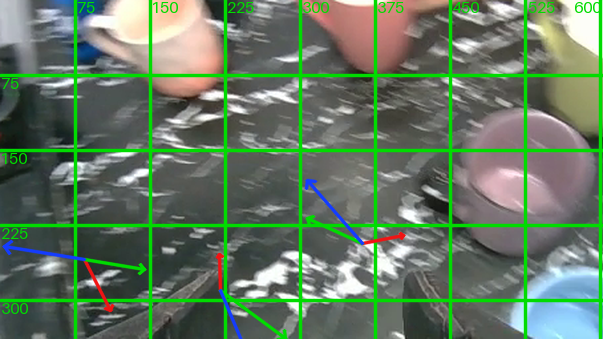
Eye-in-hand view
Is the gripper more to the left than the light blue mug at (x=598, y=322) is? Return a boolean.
True
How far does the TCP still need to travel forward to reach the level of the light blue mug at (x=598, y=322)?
Around 102 mm.
